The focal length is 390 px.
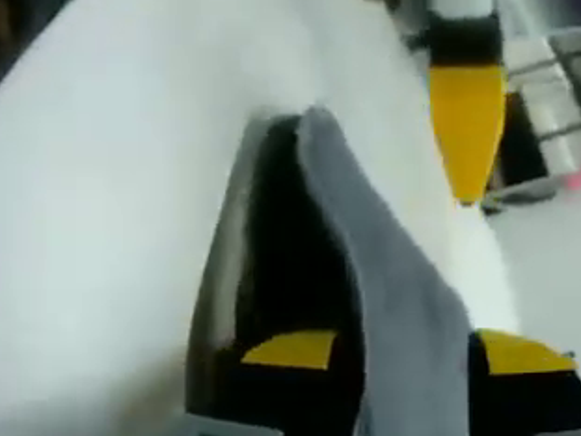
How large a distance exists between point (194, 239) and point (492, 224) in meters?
2.917

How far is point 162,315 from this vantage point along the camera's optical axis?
0.324 ft

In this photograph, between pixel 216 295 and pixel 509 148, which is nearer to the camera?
pixel 216 295

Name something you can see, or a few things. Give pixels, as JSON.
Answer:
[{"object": "towel", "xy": [371, 228]}]

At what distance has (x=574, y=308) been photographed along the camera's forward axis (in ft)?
7.040

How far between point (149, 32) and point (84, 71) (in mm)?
31

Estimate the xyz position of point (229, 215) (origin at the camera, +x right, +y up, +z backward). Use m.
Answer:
(-0.020, 0.001, -0.132)

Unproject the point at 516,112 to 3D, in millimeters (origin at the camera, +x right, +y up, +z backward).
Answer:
(2171, 994, -3272)

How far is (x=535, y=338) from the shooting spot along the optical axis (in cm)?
226.7

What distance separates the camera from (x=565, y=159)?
3.063 metres

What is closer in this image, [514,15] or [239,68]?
[239,68]

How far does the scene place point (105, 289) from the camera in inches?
3.37

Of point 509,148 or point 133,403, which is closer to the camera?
point 133,403

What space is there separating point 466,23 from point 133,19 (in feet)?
0.346

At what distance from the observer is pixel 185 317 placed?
10.6cm

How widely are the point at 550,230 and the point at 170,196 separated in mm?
2920

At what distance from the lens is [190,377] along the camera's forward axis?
0.334 feet

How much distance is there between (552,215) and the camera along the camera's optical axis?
2.374 meters
